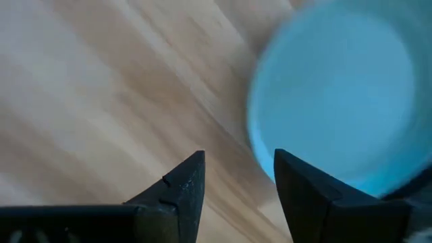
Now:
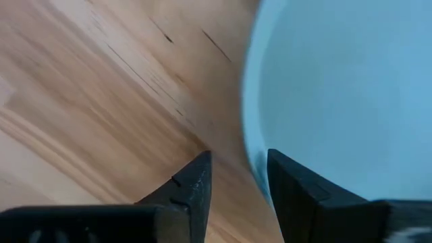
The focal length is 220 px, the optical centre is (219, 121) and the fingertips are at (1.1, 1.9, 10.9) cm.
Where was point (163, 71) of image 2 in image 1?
[203, 83]
